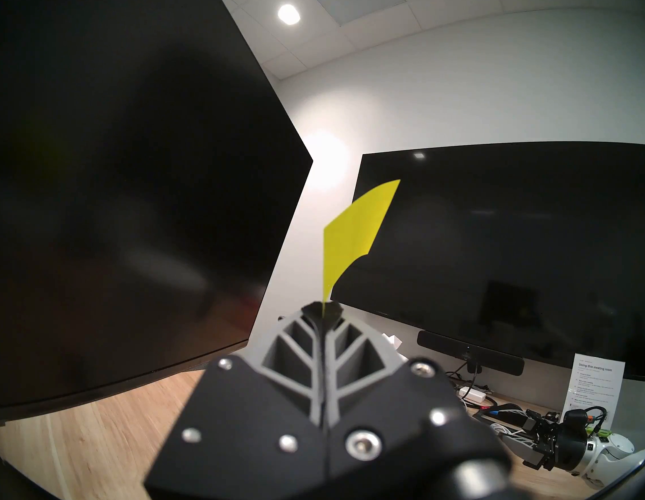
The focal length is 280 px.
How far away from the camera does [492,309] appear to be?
1.135 metres

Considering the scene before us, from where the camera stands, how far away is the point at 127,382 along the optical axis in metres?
0.229

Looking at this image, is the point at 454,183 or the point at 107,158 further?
the point at 454,183

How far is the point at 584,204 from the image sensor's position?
0.957 metres

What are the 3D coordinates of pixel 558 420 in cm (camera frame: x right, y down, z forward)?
(89.7, 66.1, 85.4)

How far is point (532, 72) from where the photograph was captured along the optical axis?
127.8cm

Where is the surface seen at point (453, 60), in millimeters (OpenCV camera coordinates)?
(872, -1251, 1617)

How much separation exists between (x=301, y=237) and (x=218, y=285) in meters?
1.849

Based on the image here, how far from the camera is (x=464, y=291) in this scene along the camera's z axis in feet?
4.017

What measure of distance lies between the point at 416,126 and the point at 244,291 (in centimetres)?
172.0

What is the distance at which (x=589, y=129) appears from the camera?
1.058m

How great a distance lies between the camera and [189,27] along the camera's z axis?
177 millimetres

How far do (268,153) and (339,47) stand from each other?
2.546 meters

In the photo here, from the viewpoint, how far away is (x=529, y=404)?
103.8 cm

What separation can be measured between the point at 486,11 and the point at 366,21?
0.892 m

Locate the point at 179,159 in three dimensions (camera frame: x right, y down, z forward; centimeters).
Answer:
(-11.9, -7.4, 21.7)

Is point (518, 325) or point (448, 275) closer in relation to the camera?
point (518, 325)

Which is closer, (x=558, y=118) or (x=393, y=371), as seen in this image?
(x=393, y=371)

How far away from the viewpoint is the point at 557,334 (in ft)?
3.147

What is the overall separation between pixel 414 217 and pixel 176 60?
4.589 feet

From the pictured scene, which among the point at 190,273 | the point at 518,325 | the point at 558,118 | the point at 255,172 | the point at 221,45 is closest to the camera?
the point at 221,45

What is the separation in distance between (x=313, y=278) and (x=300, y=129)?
1.393 metres

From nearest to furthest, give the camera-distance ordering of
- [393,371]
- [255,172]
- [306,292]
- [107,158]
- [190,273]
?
[393,371]
[107,158]
[190,273]
[255,172]
[306,292]
